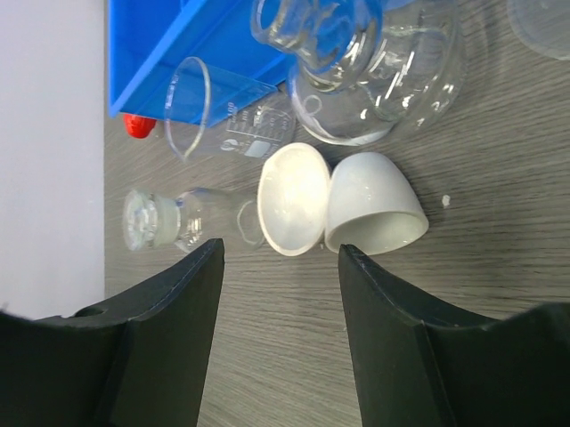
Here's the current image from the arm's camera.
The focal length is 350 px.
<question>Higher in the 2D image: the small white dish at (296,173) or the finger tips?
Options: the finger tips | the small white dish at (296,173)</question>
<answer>the small white dish at (296,173)</answer>
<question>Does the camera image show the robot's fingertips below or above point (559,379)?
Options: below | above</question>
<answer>above</answer>
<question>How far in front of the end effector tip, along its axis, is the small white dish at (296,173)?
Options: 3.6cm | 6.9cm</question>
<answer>6.9cm</answer>
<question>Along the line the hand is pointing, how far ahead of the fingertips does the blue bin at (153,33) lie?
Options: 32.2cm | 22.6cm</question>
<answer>22.6cm</answer>
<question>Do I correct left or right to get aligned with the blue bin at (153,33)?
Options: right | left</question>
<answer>left</answer>
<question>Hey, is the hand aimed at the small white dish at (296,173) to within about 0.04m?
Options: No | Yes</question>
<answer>Yes</answer>
